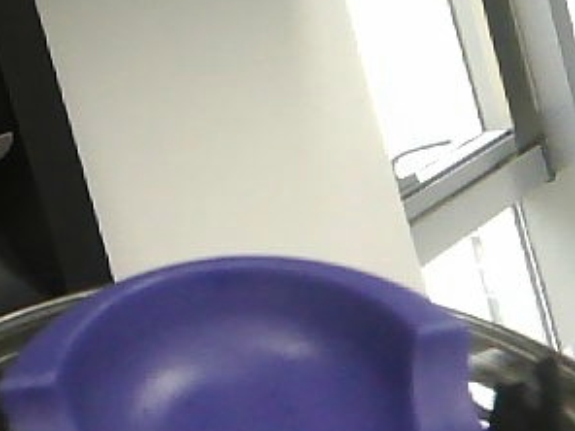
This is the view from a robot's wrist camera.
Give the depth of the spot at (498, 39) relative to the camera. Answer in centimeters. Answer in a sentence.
In camera coordinates, the spot at (498, 39) has a depth of 178.0 centimeters.
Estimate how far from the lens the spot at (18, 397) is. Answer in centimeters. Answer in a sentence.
From where the picture was taken, the spot at (18, 397) is about 10.0 centimeters away.
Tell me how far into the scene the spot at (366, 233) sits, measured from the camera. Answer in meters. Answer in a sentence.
The distance from the camera to the spot at (366, 233) is 0.852 meters.
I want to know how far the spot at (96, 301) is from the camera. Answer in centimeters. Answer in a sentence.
From the viewpoint of this photo, the spot at (96, 301) is 11.8 centimeters away.
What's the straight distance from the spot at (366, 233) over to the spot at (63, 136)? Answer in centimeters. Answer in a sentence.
The spot at (366, 233) and the spot at (63, 136) sit about 37.2 centimeters from each other.
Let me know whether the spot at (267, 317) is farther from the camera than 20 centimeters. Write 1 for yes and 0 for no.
0
